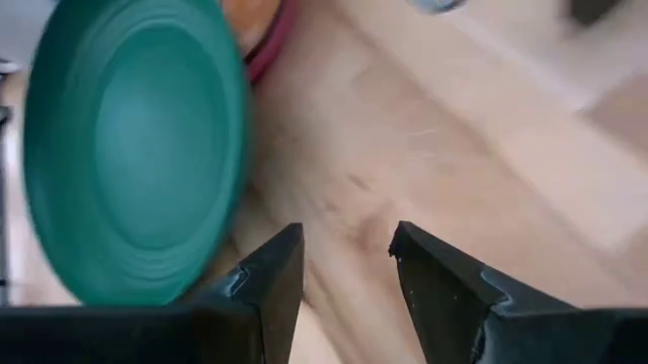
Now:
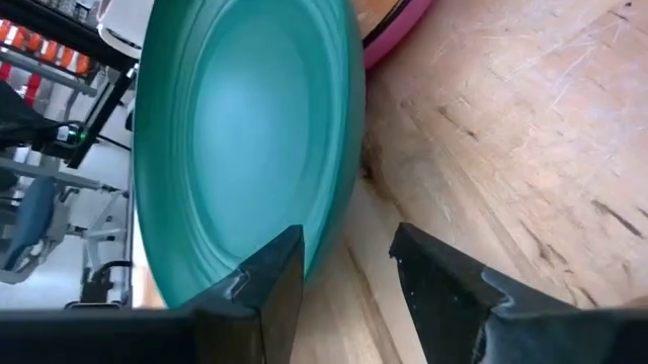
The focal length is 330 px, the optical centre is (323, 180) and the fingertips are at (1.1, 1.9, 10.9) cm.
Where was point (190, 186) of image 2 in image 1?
[93, 189]
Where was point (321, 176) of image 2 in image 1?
[222, 172]
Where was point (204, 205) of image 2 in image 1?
[109, 207]
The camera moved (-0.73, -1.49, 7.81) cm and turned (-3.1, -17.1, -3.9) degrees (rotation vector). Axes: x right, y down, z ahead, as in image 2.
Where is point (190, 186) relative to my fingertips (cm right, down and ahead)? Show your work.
Match in image 1: (93, 189)
Lens distortion: small, but the point shifts too little to triangulate reliably
Estimated depth ≈ 24.2 cm
Right of the camera = (x - centre x) · depth / focal length = (190 - 323) · 24.2 / 330 = -9.8 cm
Down from the camera = (y - centre y) · depth / focal length = (186 - 180) · 24.2 / 330 = 0.4 cm
From the fingertips = (right, down, depth) - fingertips = (-9.8, 0.4, 24.2) - (1.1, 1.9, 10.9) = (-10.9, -1.5, 13.3) cm
Between the fingers? no
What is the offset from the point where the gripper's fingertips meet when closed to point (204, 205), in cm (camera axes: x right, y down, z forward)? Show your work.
Match in image 1: (109, 207)
Lens distortion: small, but the point shifts too little to triangulate reliably
Estimated depth ≈ 22.9 cm
Right of the camera = (x - centre x) · depth / focal length = (204 - 323) · 22.9 / 330 = -8.3 cm
Down from the camera = (y - centre y) · depth / focal length = (205 - 180) · 22.9 / 330 = 1.7 cm
From the fingertips = (right, down, depth) - fingertips = (-8.3, 1.7, 22.9) - (1.1, 1.9, 10.9) = (-9.4, -0.2, 12.0) cm
Between the fingers? no
